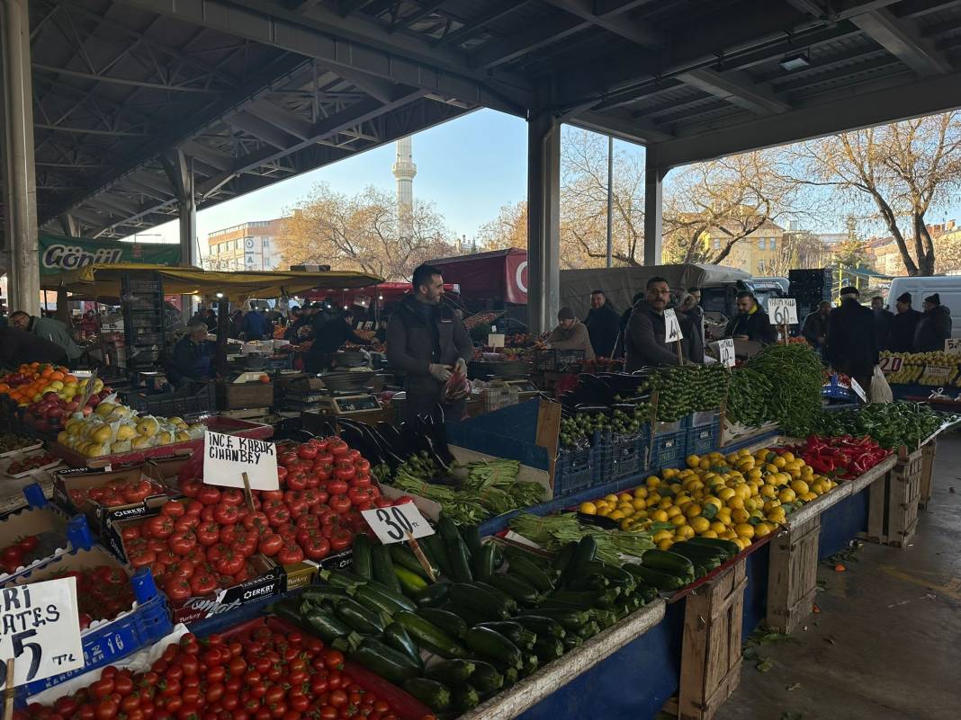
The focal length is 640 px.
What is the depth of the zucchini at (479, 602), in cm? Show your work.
Edges: (448, 588), (510, 614)
Actual size ≈ 25.3 cm
Size in the image = √((510 − 448)² + (614 − 588)²) = 67 px
Distance = focal length × actual size / size in the image = 640 × 25.3 / 67 = 241.7 cm
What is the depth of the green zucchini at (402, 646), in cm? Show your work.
Edges: (383, 631), (422, 662)
Actual size ≈ 16.5 cm
Size in the image = √((422 − 383)² + (662 − 631)²) = 50 px
Distance = focal length × actual size / size in the image = 640 × 16.5 / 50 = 211.2 cm
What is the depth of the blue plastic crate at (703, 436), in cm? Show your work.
Edges: (686, 438), (719, 438)
Actual size ≈ 24.9 cm
Size in the image = 719 − 686 = 33 px
Distance = focal length × actual size / size in the image = 640 × 24.9 / 33 = 482.9 cm
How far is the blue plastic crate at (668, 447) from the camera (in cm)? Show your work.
Edges: (668, 431), (668, 468)
Actual size ≈ 25.5 cm
Size in the image = 468 − 431 = 37 px
Distance = focal length × actual size / size in the image = 640 × 25.5 / 37 = 441.1 cm
